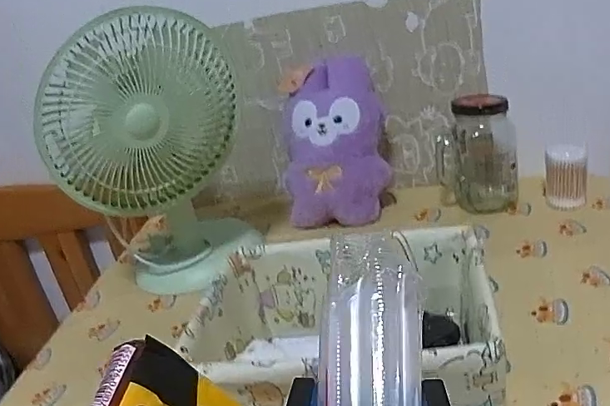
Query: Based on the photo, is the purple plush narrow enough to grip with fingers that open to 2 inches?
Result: no
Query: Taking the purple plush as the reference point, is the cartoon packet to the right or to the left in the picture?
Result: left
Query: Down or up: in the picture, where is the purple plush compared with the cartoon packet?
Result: up
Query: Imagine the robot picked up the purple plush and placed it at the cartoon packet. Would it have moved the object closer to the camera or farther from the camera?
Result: closer
